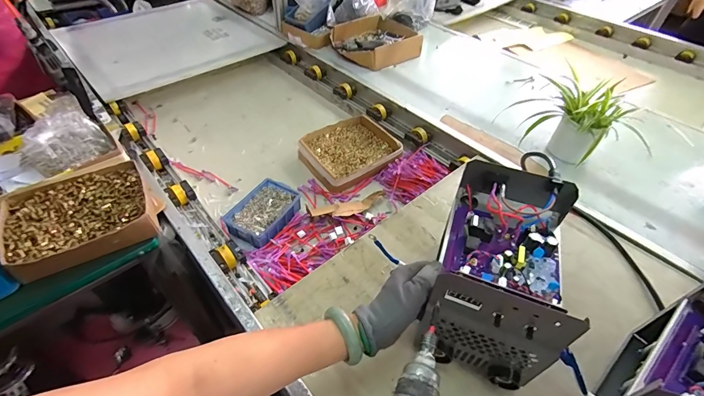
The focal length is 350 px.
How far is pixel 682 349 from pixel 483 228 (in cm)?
23.5

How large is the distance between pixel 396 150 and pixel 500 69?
492 millimetres

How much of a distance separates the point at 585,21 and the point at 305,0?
115.9 cm

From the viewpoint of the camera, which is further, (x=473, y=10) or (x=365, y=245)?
(x=473, y=10)

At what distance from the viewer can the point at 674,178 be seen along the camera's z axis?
0.802 m

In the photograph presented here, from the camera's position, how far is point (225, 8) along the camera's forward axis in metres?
1.437

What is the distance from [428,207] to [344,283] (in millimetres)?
241

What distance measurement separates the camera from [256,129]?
1019 millimetres

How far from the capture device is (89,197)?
2.137 ft

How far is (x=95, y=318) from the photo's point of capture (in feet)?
2.622

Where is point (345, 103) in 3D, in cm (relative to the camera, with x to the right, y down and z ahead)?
(-1.9, -28.7, 106.3)

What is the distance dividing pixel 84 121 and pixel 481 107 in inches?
41.25

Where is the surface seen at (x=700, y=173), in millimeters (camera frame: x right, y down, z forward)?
(807, -56, 810)

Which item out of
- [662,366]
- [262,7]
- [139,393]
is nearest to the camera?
[139,393]

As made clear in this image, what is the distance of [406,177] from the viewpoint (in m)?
0.834

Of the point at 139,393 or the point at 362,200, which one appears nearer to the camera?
the point at 139,393

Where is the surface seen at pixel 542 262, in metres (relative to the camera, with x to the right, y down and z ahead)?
(0.241, 0.081, 0.442)

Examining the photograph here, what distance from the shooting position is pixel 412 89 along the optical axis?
1.035 meters

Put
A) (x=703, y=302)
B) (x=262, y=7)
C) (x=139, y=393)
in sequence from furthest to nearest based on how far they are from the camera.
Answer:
(x=262, y=7)
(x=703, y=302)
(x=139, y=393)

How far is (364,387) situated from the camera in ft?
1.570

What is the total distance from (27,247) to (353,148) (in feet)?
2.170

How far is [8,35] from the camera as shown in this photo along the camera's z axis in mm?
1151

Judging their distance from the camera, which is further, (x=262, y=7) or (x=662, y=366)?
(x=262, y=7)
